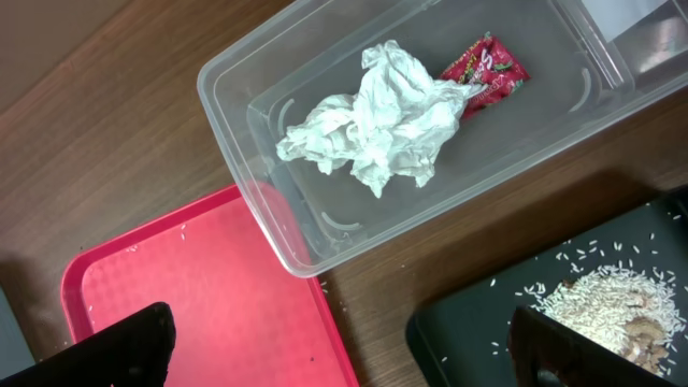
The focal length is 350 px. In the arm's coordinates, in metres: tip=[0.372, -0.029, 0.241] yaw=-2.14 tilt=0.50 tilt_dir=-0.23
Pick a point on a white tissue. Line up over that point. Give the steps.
White tissue: at (383, 128)
Going straight down, the gripper lands at: (381, 248)
Error right in the image ≈ -0.002 m
Error up in the image ≈ 0.100 m
Image right, in the arm's axes = (cos(yaw), sin(yaw)) = (cos(-2.14), sin(-2.14)) = (-0.539, -0.842)
Image up, in the arm's axes = (-sin(yaw), cos(yaw)) = (0.842, -0.539)
Move = error right · image right + error up · image up = -0.002 · (-0.539, -0.842) + 0.100 · (0.842, -0.539) = (0.085, -0.052) m
New position = tip + move = (0.372, -0.029) + (0.085, -0.052) = (0.457, -0.081) m
Length of the move = √(0.085² + (-0.052)²) = 0.100 m
Lined up before the move (within 0.02 m)? 0.100 ≥ 0.02, so no
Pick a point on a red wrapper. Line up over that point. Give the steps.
Red wrapper: at (486, 66)
Going straight down, the gripper lands at: (381, 248)
Error right in the image ≈ 0.088 m
Error up in the image ≈ 0.157 m
Image right, in the arm's axes = (cos(yaw), sin(yaw)) = (cos(-2.14), sin(-2.14)) = (-0.539, -0.842)
Image up, in the arm's axes = (-sin(yaw), cos(yaw)) = (0.842, -0.539)
Move = error right · image right + error up · image up = 0.088 · (-0.539, -0.842) + 0.157 · (0.842, -0.539) = (0.085, -0.159) m
New position = tip + move = (0.372, -0.029) + (0.085, -0.159) = (0.457, -0.188) m
Length of the move = √(0.085² + (-0.159)²) = 0.180 m
Lined up before the move (within 0.02 m)? 0.180 ≥ 0.02, so no
